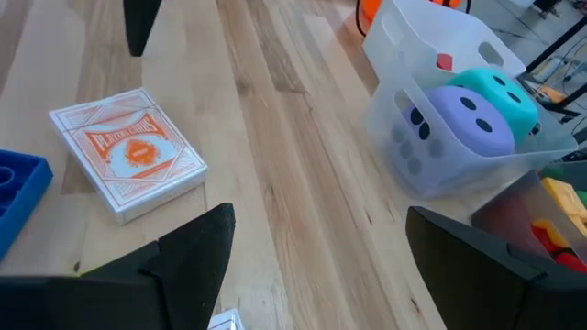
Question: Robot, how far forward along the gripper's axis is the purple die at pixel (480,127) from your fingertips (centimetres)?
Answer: Approx. 15.9 centimetres.

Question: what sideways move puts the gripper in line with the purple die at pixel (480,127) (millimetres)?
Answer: Approximately 152 millimetres right.

